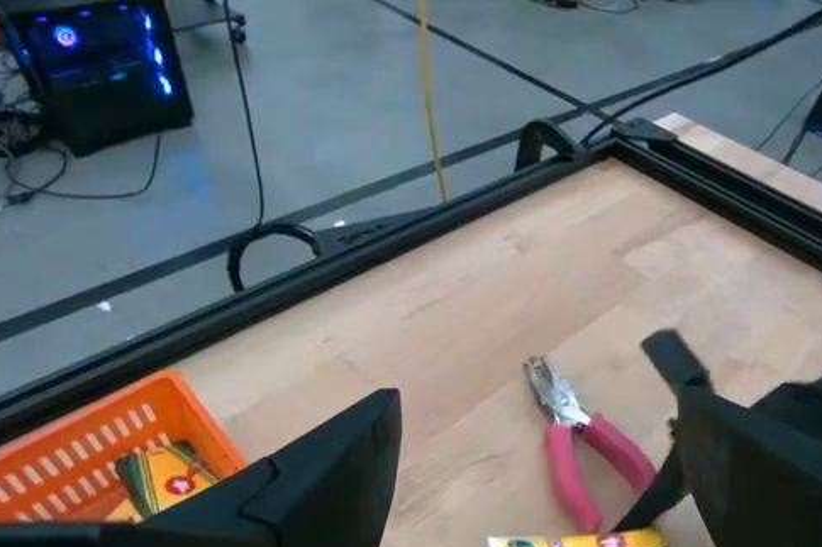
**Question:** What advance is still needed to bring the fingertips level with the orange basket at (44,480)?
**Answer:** 13.4 cm

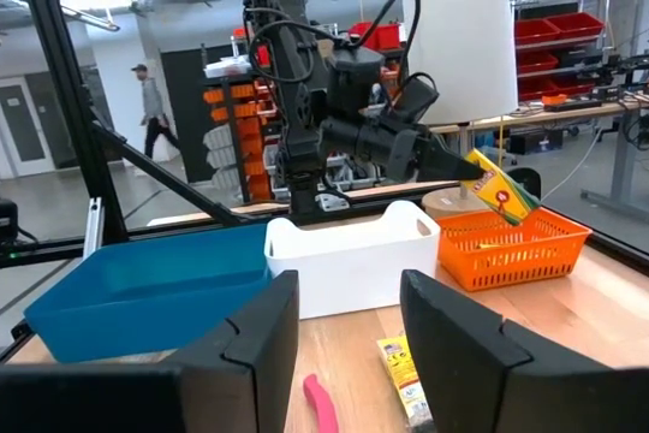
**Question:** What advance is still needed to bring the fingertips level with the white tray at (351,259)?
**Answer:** 27.4 cm

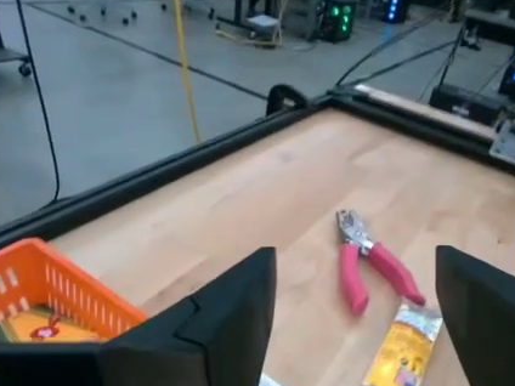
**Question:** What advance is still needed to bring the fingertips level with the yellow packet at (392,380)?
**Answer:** 10.4 cm

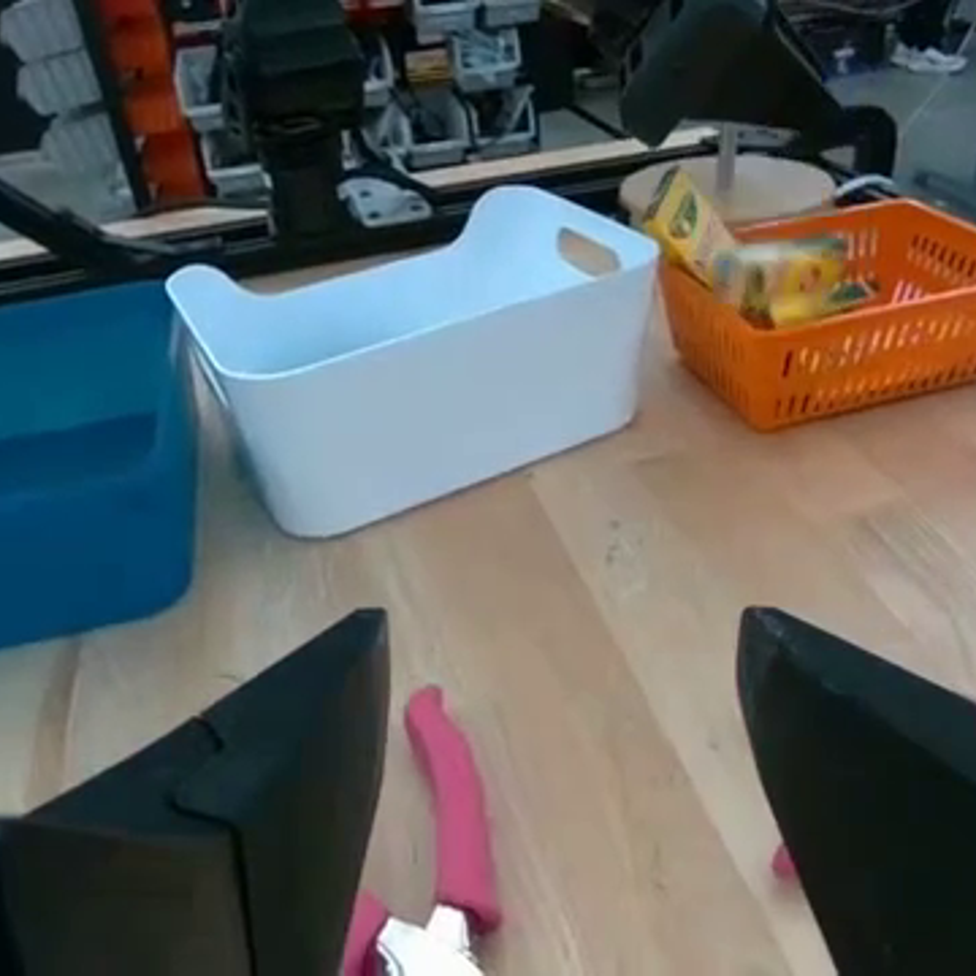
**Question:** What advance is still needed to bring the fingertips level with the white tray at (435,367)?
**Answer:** 23.6 cm

